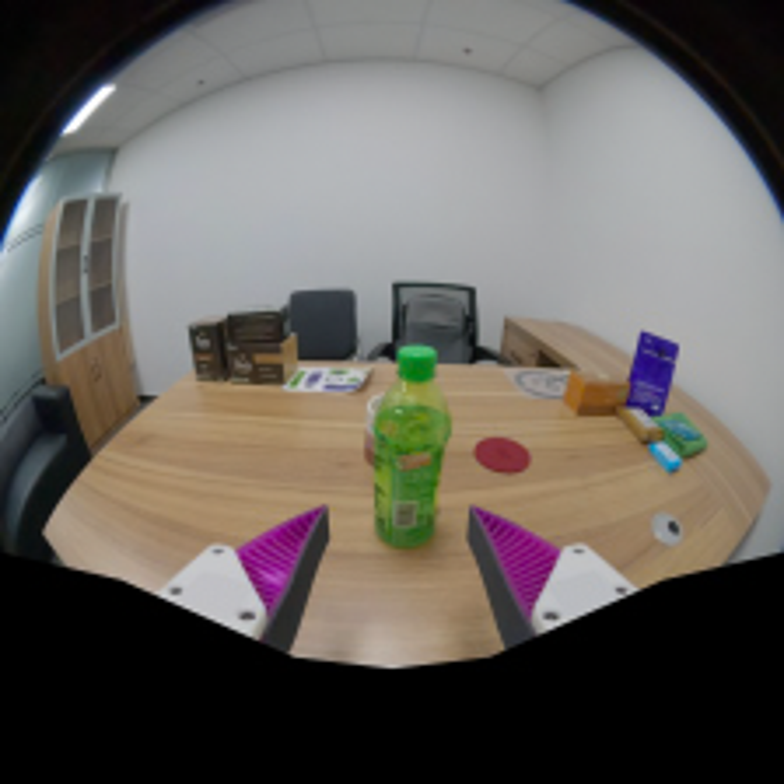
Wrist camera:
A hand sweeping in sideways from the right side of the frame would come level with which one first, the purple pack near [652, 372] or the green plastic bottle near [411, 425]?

the purple pack

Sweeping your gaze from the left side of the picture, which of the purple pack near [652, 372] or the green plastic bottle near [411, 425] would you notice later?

the purple pack

